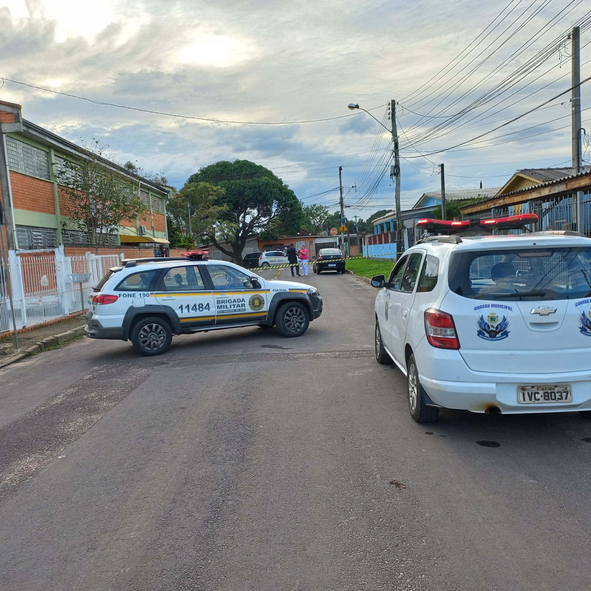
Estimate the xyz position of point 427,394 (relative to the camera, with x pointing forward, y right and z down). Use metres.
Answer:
(5.17, 1.22, 0.92)

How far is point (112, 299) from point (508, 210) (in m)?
13.8

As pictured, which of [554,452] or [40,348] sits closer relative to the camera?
[554,452]

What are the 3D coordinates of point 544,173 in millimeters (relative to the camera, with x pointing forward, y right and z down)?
(23781, 10618, -5183)

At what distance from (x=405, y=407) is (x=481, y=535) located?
2.67 meters

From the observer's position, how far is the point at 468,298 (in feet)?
15.6

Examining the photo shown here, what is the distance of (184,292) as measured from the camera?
9.97 meters

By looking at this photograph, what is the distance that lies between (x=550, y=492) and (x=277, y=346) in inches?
250

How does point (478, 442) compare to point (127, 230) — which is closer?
point (478, 442)

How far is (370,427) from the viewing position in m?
5.40

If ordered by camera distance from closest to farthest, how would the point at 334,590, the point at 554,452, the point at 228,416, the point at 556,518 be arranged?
1. the point at 334,590
2. the point at 556,518
3. the point at 554,452
4. the point at 228,416

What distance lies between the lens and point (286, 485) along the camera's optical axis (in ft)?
13.6

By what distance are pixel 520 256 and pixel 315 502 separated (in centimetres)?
275

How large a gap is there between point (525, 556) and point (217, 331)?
9.54 m

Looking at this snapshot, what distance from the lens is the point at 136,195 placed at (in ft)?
87.8

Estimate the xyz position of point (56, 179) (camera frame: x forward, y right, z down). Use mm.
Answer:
(21766, -9329, -4513)

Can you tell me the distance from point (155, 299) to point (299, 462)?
583 centimetres

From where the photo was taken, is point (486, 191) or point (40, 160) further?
point (486, 191)

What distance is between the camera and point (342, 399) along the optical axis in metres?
6.42

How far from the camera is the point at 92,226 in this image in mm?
23219

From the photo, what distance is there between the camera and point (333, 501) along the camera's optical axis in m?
3.88

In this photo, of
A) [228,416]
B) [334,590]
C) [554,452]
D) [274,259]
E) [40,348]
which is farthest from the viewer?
[274,259]

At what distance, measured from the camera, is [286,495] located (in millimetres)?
3994
